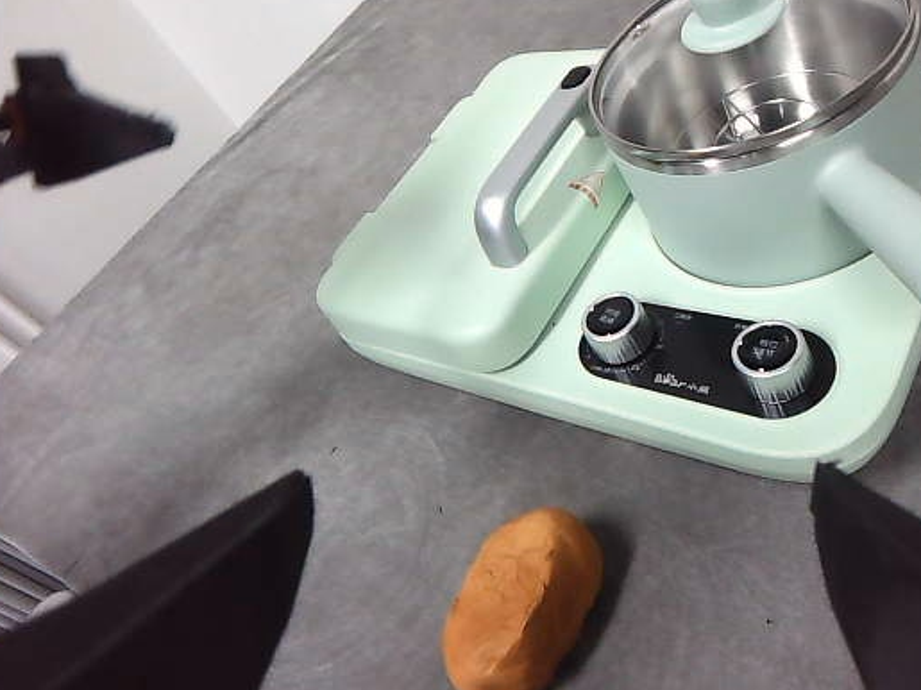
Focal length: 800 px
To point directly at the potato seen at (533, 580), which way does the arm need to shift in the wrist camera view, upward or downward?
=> Down, in the image.
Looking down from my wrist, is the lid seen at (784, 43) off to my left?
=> no
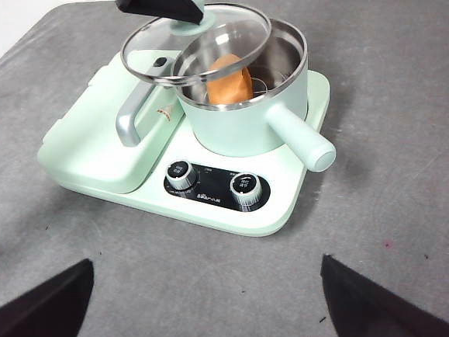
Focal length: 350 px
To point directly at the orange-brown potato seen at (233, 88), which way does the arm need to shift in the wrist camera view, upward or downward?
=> Up, in the image.
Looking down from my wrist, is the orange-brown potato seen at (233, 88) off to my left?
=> no
